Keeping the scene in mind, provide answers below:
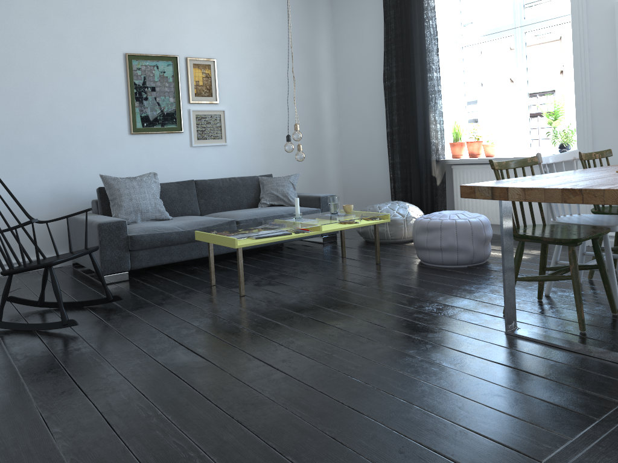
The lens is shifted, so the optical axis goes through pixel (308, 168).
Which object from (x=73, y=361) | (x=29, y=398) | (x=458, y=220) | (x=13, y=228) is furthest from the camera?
(x=458, y=220)

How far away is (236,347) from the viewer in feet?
8.41

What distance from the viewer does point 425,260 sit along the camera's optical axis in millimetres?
4119

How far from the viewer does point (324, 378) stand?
7.06 ft

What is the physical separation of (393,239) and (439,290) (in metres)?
1.74

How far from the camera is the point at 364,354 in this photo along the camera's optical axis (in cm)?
238

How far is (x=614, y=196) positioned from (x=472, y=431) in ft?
3.34

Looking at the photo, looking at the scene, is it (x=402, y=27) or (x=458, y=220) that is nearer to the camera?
(x=458, y=220)

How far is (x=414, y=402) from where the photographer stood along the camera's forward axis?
6.25 ft

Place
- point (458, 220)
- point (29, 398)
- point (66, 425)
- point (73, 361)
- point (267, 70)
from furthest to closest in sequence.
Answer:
point (267, 70), point (458, 220), point (73, 361), point (29, 398), point (66, 425)

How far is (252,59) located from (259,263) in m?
2.69

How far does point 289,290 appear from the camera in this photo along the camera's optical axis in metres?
3.58

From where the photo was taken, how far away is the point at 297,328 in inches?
109

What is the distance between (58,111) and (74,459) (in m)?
3.93

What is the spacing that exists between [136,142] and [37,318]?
2.42 meters

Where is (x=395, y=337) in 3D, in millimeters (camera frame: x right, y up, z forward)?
(416, -819, 2573)

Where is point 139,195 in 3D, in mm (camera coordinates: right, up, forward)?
(-1498, -243, 4702)

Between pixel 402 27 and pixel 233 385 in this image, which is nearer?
pixel 233 385

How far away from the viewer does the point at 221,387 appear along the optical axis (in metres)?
2.12

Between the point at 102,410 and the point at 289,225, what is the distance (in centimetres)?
754

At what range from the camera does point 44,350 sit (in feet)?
8.78

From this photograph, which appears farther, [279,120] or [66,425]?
[279,120]

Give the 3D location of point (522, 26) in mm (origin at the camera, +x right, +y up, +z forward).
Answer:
(2153, 1424, 5348)
